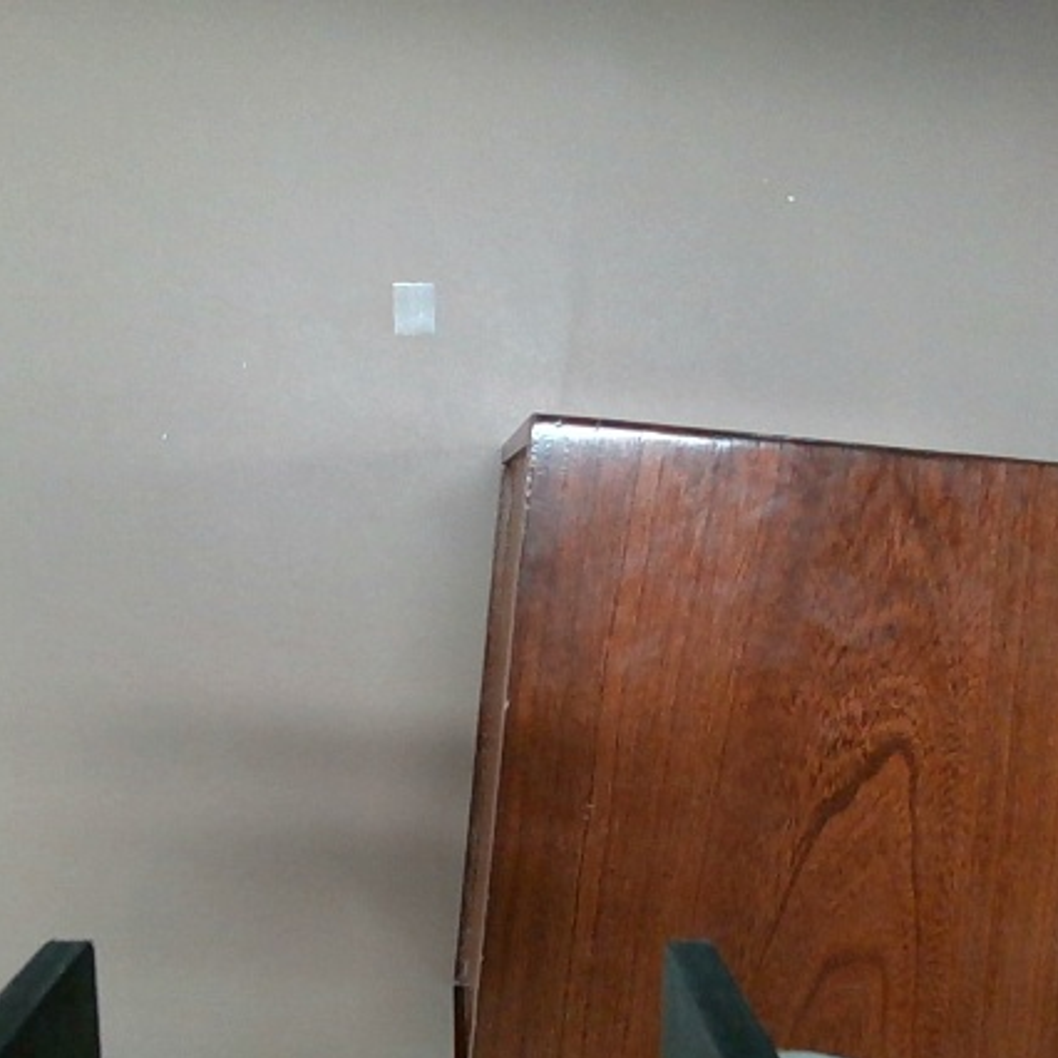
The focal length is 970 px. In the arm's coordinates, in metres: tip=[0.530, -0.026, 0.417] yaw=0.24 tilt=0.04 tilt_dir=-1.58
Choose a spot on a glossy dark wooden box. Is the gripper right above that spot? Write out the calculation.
Glossy dark wooden box: pixel (815, 694)
Where the gripper would land: (430, 620)
Error right in the image ≈ 0.155 m
Error up in the image ≈ -0.002 m
Image right, in the arm's axes = (cos(yaw), sin(yaw)) = (cos(0.24), sin(0.24)) = (0.971, 0.238)
Image up, in the arm's axes = (-sin(yaw), cos(yaw)) = (-0.238, 0.971)
Move = error right × image right + error up × image up = 0.155 × (0.971, 0.238) + (-0.002) × (-0.238, 0.971) = (0.151, 0.035) m
Target = tip + move = (0.530, -0.026) + (0.151, 0.035) = (0.681, 0.009) m
Length of the move = √(0.151² + 0.035²) = 0.155 m
Lined up (within 0.02 m)? 0.155 ≥ 0.02, so no
